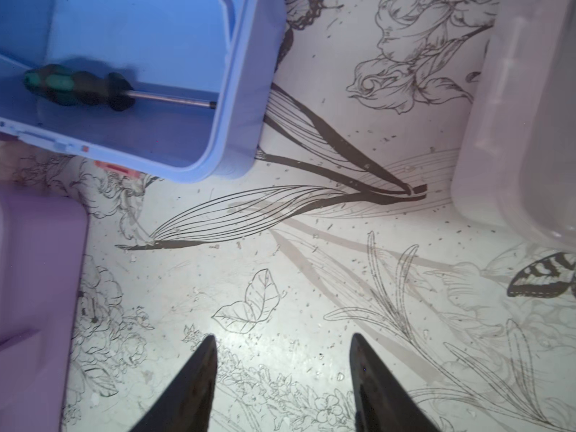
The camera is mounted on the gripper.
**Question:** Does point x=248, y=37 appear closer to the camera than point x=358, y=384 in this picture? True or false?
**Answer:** False

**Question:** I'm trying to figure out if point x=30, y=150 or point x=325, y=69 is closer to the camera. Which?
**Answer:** Point x=325, y=69

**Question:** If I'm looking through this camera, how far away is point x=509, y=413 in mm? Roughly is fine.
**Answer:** About 164 mm

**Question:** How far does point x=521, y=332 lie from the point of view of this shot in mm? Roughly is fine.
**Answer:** About 162 mm

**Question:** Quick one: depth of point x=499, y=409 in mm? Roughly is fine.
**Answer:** About 166 mm

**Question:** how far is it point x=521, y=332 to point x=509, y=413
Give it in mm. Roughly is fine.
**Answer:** About 50 mm

